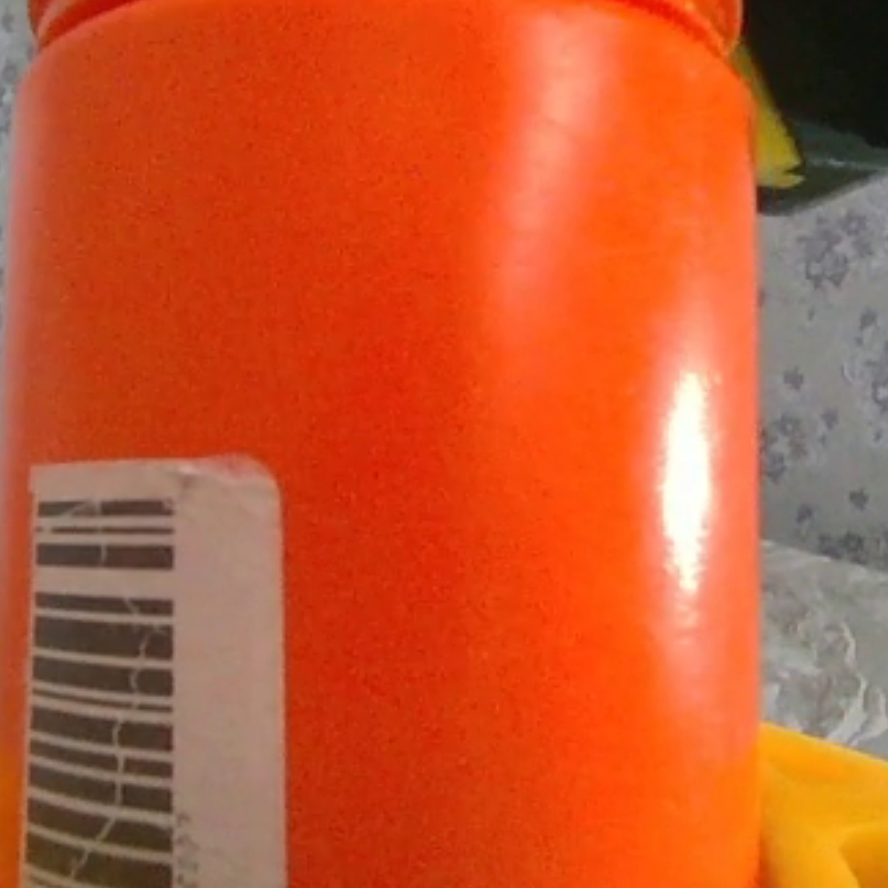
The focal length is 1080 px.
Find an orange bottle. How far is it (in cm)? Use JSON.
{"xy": [374, 686], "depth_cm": 5.4}
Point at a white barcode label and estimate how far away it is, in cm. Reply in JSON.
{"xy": [154, 782], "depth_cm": 5.5}
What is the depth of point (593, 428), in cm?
5.7
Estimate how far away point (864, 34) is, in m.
0.114
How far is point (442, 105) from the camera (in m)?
0.056
